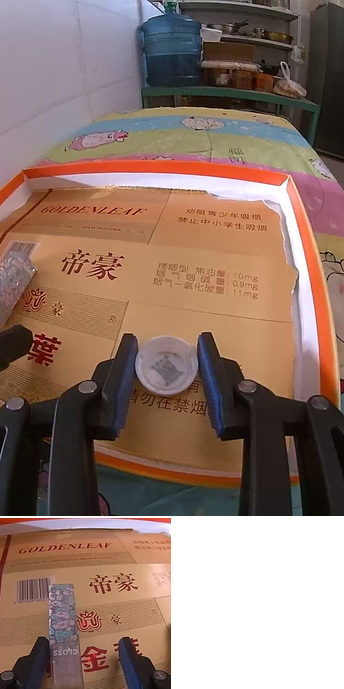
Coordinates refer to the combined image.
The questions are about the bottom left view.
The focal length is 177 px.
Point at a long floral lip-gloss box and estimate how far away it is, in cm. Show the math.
Position in the image: (65, 634)
Edges: (49, 639), (78, 637)
Span in pixels = sqrt((78 - 49)^2 + (639 - 637)^2) = 29 px
Real span ≈ 1.9 cm
Depth = focal length * real span / span in pixels = 177 * 1.9 / 29 = 11.6 cm
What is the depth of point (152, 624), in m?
0.148
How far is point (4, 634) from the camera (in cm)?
12.7
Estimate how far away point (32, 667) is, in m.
0.083
